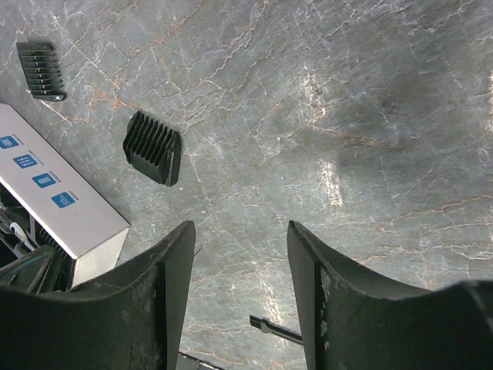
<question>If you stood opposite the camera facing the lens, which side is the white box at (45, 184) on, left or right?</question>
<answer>right</answer>
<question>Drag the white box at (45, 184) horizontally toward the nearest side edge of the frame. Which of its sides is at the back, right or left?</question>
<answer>right</answer>
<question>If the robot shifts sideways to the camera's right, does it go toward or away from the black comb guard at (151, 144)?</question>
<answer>away from</answer>
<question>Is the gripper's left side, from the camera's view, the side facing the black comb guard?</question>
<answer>yes</answer>
